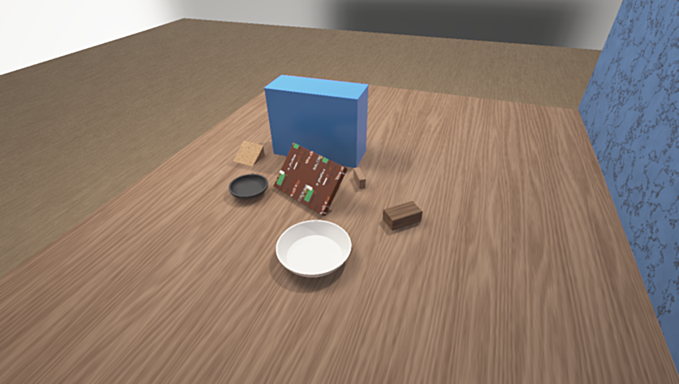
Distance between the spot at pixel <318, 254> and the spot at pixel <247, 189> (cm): 29.3
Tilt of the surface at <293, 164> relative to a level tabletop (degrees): 49
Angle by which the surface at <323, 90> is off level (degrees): 0
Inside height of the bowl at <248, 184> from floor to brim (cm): 1.9
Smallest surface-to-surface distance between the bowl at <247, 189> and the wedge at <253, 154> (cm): 7.8
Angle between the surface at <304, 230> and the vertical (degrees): 32
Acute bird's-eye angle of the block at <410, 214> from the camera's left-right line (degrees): 23
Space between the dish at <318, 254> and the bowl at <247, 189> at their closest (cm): 15.7
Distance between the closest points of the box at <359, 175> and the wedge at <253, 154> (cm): 28.1
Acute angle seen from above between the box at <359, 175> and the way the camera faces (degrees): 13
